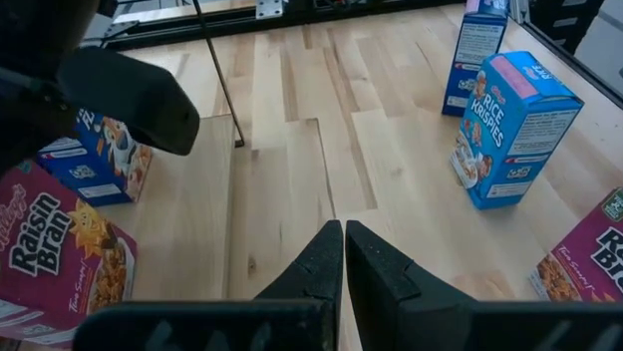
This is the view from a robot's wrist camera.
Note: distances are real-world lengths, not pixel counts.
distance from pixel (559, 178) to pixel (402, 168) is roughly 15.8 centimetres
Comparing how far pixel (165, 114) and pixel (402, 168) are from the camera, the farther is pixel (402, 168).
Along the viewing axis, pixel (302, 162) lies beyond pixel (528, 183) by 9.6 centimetres.
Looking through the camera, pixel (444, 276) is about 27.4 centimetres away.
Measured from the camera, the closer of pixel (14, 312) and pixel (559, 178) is pixel (14, 312).
